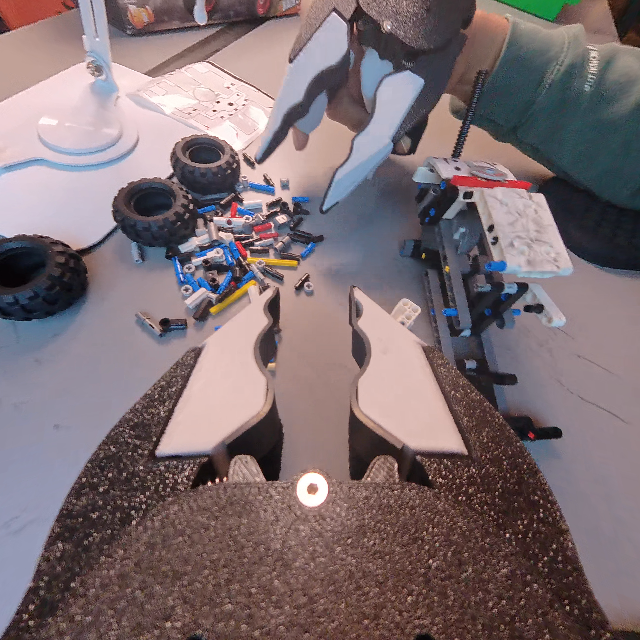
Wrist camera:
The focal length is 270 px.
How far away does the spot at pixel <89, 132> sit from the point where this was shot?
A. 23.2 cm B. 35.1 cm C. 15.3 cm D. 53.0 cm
A

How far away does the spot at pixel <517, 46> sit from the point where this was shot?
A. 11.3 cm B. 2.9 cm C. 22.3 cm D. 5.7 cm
C

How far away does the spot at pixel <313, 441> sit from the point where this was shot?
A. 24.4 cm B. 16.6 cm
B

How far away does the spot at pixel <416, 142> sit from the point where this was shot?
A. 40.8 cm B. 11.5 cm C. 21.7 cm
C

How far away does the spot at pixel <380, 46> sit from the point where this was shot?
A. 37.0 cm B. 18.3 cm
B

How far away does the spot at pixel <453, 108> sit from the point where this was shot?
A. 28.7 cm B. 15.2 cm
A

